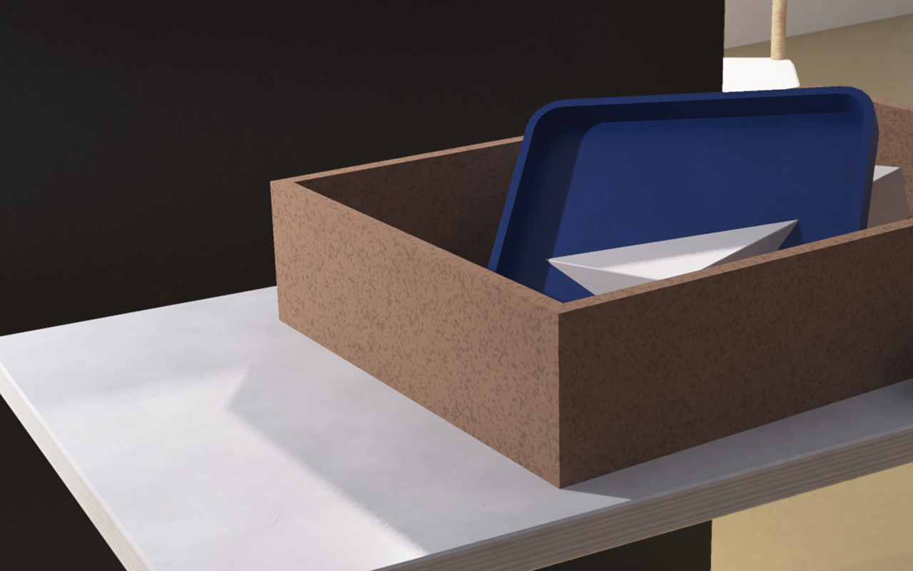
A string stretched from pixel (546, 325) to pixel (446, 243) would measure 0.41 m.
The depth of pixel (827, 492) exceeds that of pixel (721, 87) by 0.54 m.
Relative to the camera, pixel (546, 325) sits at a depth of 1.05 m.
A string stretched from pixel (667, 227) to pixel (721, 87) would measure 0.67 m.
Looking through the camera, pixel (826, 185) is about 1.31 m away.
Along the camera's viewing axis, pixel (621, 526) is 1.05 m out.
